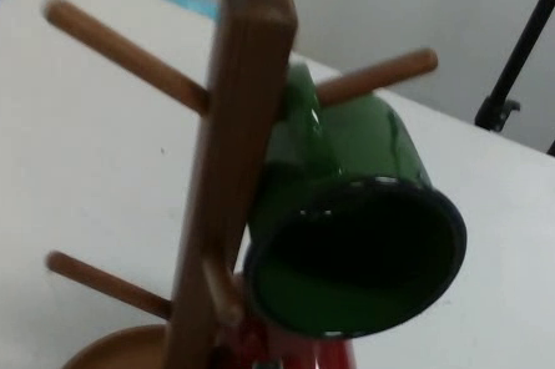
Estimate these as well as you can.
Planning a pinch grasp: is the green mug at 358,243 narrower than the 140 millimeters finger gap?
yes

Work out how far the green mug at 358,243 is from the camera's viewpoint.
35.3 centimeters

